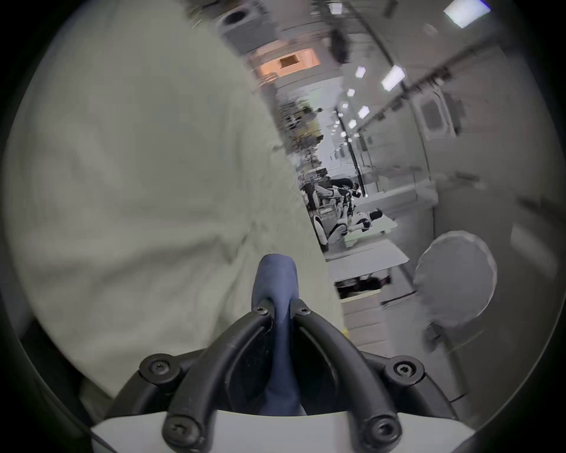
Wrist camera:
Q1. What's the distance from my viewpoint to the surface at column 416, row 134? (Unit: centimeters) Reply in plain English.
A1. The surface at column 416, row 134 lies at roughly 449.0 centimeters from the camera.

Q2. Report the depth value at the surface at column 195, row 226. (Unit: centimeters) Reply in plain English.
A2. Looking through the camera, the surface at column 195, row 226 is about 24.5 centimeters away.

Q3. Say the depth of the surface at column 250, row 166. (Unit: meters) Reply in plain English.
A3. In this image, the depth of the surface at column 250, row 166 is roughly 0.503 meters.

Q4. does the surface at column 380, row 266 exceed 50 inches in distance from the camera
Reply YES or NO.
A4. YES

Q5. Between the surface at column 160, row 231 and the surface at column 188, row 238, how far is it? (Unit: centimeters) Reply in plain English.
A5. The segment joining the surface at column 188, row 238 and the surface at column 160, row 231 has a length of 5.0 centimeters.

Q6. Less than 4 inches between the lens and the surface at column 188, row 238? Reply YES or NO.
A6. NO

